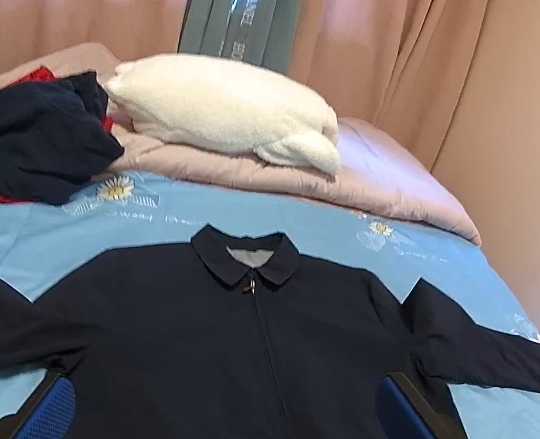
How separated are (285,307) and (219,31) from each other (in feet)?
3.834

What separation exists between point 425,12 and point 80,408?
5.618 ft

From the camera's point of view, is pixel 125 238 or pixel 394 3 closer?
pixel 125 238

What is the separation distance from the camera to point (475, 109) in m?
1.433

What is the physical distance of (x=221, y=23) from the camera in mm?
1243

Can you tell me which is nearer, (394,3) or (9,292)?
(9,292)

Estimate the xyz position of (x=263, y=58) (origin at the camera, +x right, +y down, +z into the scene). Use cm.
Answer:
(-1.1, -65.2, 135.3)

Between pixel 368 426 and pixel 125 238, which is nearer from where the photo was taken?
pixel 368 426

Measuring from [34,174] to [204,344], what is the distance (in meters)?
0.435

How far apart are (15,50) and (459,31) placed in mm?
1888

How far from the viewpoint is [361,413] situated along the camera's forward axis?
370mm

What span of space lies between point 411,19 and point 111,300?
155.8 cm

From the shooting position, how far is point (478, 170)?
1400mm

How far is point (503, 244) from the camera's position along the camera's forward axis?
121.9cm

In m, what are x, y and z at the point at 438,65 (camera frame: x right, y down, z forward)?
(0.783, -0.728, 1.429)

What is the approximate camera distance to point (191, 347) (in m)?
0.392

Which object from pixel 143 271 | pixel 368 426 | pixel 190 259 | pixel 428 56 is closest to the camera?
pixel 368 426

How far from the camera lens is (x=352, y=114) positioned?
1.524 metres

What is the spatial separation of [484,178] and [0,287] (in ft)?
5.381

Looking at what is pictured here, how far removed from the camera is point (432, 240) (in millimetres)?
864

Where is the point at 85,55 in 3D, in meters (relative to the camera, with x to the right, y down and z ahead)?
(-0.637, -0.624, 1.088)

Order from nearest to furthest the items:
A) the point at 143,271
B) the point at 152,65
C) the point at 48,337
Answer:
the point at 48,337, the point at 143,271, the point at 152,65

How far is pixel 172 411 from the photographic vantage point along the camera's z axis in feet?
1.024
